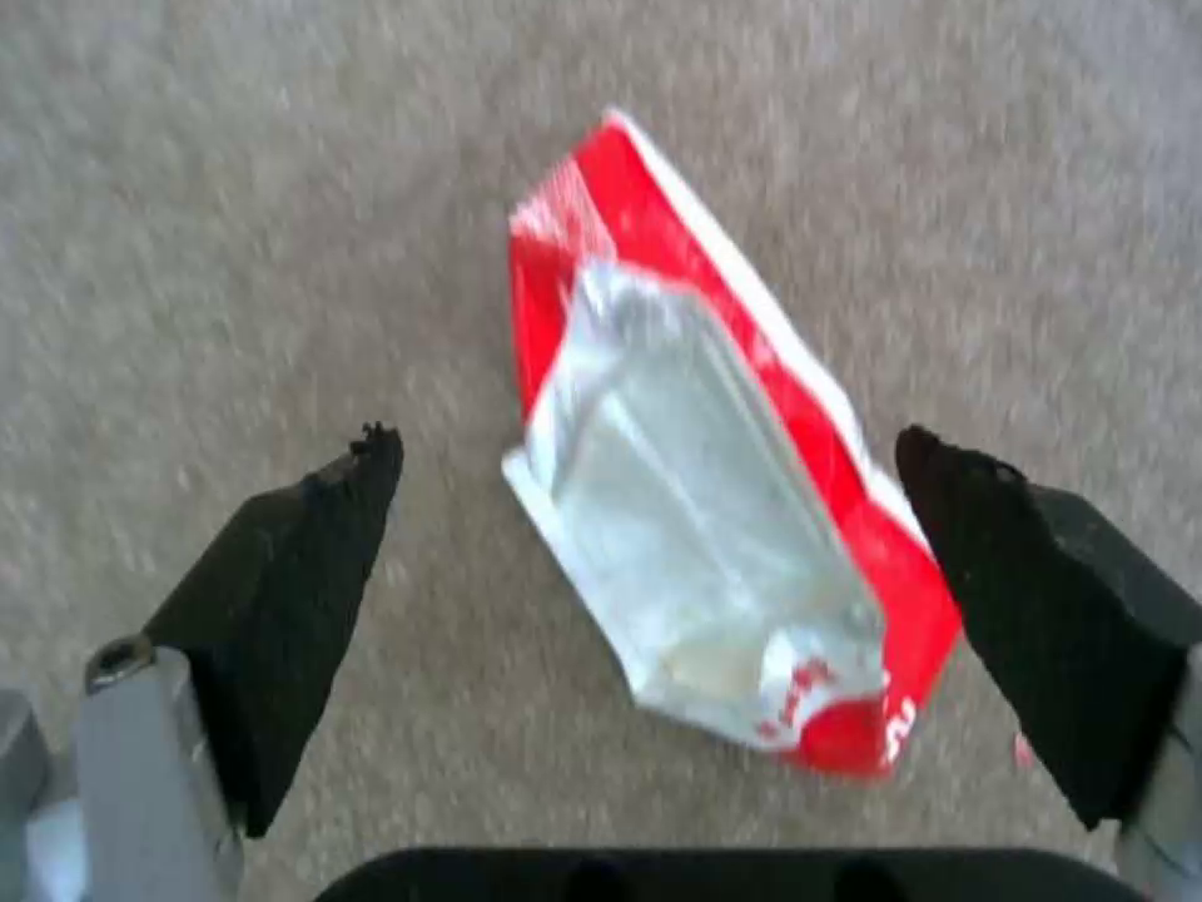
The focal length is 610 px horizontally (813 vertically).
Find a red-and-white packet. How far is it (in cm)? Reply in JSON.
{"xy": [753, 568], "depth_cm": 14.3}
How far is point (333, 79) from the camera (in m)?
0.18
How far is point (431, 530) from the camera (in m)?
0.17
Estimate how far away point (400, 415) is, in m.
0.17
